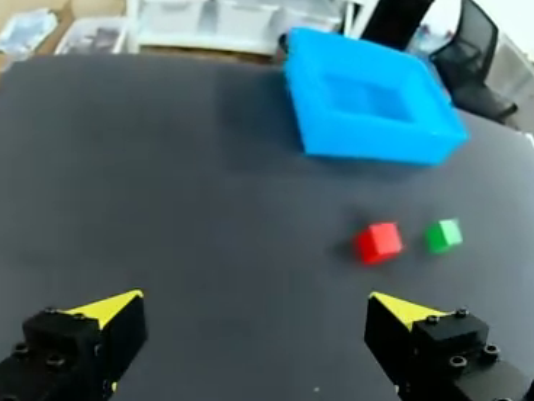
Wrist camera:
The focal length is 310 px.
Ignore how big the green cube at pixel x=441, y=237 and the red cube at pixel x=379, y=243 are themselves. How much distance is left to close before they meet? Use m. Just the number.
0.067

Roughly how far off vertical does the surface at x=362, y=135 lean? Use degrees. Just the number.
4

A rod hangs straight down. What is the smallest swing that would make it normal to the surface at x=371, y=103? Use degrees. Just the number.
2

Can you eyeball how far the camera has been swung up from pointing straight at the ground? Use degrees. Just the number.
34

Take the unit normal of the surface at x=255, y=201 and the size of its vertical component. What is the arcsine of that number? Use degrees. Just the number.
90

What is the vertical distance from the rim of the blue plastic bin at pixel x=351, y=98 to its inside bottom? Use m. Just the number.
0.068

